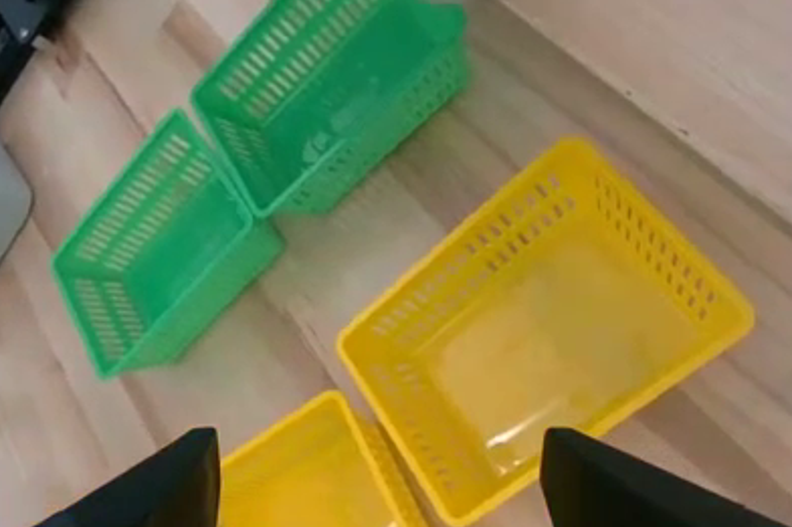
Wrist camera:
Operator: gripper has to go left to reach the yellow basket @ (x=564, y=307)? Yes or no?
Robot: no
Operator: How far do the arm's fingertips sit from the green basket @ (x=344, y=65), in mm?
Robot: roughly 375 mm
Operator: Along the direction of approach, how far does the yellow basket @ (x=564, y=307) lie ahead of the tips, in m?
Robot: roughly 0.225 m
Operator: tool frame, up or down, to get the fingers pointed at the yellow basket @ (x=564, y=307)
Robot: down
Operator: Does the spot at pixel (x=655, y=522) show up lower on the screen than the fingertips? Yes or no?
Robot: yes
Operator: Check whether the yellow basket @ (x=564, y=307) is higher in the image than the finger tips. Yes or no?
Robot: yes
